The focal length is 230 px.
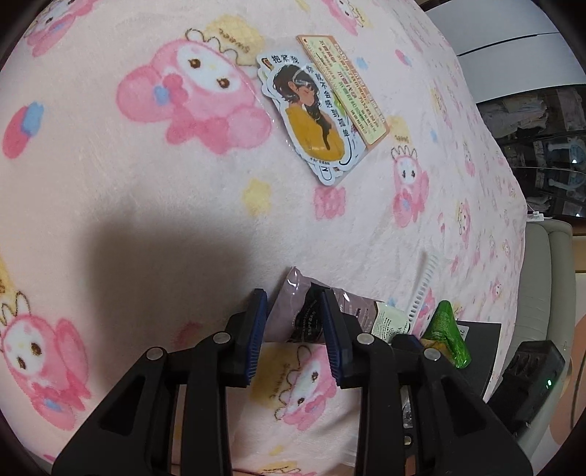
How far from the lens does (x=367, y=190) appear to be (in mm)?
157

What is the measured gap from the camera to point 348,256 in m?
0.146

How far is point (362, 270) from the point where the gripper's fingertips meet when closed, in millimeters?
58

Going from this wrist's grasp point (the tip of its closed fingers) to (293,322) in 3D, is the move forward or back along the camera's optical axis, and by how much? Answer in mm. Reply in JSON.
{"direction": "back", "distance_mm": 19}

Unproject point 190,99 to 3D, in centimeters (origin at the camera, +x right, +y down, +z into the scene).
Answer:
(-4.9, -6.7, 8.6)

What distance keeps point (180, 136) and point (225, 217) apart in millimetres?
44

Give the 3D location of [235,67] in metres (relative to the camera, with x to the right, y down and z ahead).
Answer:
(-0.031, -0.096, 0.096)

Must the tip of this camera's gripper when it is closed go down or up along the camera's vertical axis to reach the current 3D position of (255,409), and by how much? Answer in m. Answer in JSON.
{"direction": "down", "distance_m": 0.072}

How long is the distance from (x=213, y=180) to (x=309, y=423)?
18.7cm

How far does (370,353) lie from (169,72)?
0.495 feet

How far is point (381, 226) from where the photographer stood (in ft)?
0.548

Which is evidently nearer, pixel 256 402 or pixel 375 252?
pixel 256 402

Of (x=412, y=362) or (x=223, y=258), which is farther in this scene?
(x=223, y=258)

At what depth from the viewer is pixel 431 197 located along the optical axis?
220 mm

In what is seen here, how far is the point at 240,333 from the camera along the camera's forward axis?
0.079m

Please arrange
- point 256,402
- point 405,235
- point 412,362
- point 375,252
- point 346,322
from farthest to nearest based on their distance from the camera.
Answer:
point 405,235
point 375,252
point 256,402
point 346,322
point 412,362

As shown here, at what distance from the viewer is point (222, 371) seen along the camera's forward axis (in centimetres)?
6.2

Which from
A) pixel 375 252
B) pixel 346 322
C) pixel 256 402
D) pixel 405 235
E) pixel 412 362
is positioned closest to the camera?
pixel 412 362

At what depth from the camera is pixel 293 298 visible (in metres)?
0.112

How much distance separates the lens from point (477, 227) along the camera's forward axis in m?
0.358

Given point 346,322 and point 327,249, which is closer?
point 346,322

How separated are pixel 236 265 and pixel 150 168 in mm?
60

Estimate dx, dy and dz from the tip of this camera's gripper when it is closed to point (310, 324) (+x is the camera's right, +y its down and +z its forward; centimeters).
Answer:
(1.0, 1.1, -1.6)

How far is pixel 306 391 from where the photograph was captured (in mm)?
131

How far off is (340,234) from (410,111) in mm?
187

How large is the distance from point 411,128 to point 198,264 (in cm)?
24.1

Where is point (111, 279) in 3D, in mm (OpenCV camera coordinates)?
(-75, 17, 70)
